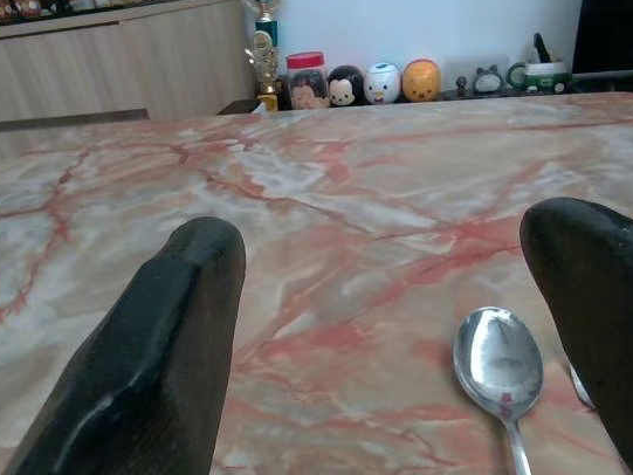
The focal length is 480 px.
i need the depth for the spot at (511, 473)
7.1 in.
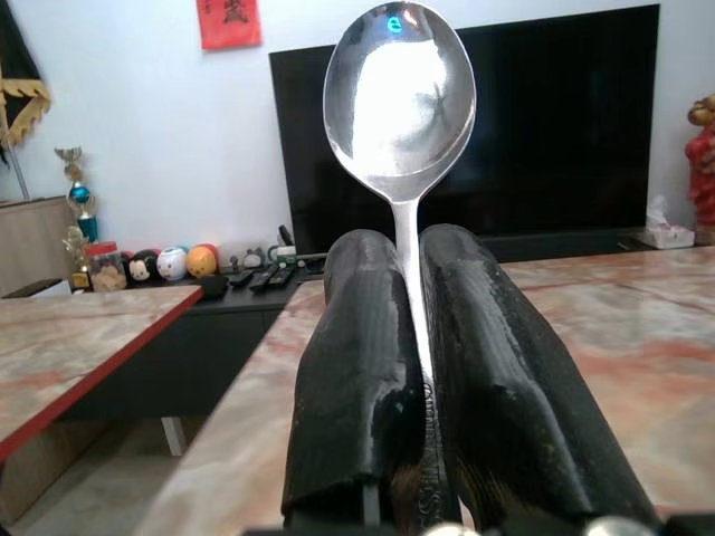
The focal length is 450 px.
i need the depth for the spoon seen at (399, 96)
4.4 in.
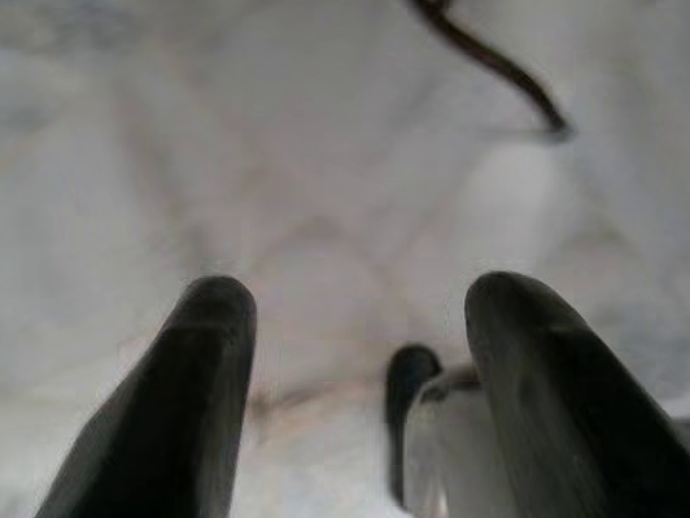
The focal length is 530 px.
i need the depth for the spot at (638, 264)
26.1 in.
